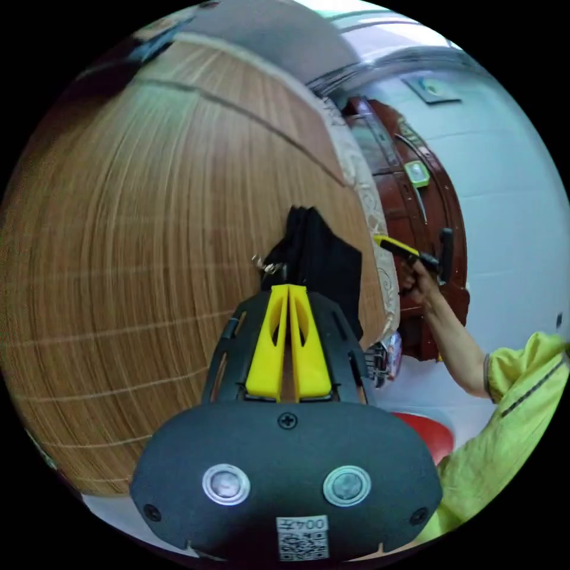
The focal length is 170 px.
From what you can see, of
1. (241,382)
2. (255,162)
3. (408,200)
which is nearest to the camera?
(241,382)

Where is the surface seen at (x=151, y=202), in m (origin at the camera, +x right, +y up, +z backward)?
(-0.186, 0.122, -0.166)

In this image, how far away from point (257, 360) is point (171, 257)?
0.20 m

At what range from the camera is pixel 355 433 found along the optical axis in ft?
0.13

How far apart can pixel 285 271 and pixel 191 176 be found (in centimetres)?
23.1

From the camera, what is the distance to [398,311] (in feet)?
3.03

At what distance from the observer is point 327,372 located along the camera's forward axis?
6.8 centimetres

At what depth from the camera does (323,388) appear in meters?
0.06

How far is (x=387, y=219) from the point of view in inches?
36.88

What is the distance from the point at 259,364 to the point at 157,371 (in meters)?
0.19

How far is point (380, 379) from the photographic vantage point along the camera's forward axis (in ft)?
3.02

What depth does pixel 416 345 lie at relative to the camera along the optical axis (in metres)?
1.03

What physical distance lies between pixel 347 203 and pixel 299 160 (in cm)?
34.2

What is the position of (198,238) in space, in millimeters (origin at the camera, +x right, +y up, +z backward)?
(-130, 76, -221)

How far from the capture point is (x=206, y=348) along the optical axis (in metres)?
0.21

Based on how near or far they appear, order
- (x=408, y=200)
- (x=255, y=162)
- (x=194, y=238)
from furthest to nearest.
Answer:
(x=408, y=200) > (x=255, y=162) > (x=194, y=238)

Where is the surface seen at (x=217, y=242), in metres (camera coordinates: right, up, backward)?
(-0.110, 0.076, -0.243)

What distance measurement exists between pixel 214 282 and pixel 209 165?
21.2 cm

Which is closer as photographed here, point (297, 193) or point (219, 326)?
point (219, 326)

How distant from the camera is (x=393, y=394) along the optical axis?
4.067 feet

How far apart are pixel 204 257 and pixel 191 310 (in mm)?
80

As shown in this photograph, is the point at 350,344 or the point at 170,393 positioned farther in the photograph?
the point at 170,393

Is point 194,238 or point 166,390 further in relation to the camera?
point 194,238
